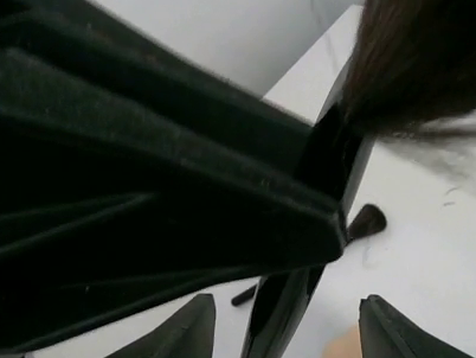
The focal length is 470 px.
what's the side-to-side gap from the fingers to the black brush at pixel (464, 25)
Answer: 3.0 centimetres to the right
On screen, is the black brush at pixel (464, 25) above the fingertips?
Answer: yes
